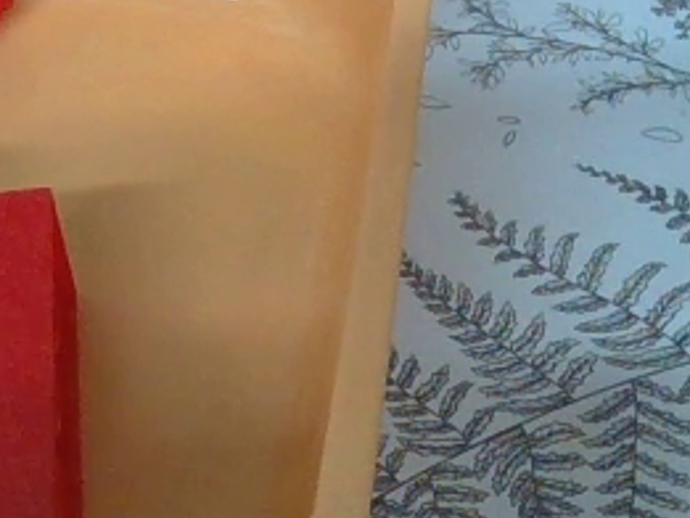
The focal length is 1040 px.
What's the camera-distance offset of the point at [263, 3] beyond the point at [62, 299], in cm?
around 6.6cm

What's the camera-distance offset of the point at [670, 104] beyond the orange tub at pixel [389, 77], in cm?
around 9.3cm

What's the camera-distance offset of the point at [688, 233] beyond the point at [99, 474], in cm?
around 4.0cm

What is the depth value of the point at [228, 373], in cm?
around 18.8cm

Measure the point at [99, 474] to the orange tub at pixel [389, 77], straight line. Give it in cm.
around 8.4cm

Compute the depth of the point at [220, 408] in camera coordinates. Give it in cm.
around 18.4cm

